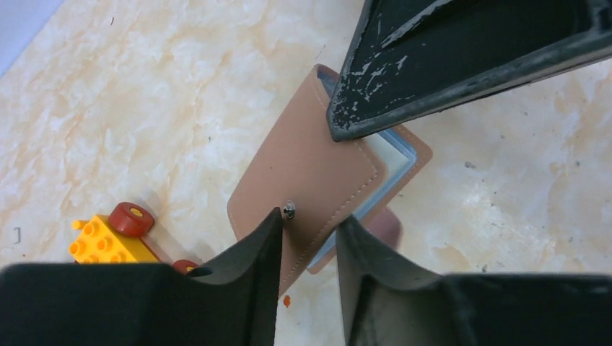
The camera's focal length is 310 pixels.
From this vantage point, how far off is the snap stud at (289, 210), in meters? About 0.137 meters
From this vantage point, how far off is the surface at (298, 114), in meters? About 0.146 meters
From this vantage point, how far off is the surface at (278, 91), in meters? About 0.230 meters
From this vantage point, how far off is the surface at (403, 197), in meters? About 0.192 meters
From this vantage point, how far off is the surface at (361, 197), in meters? About 0.114 meters
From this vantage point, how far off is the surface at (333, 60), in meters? About 0.224 meters
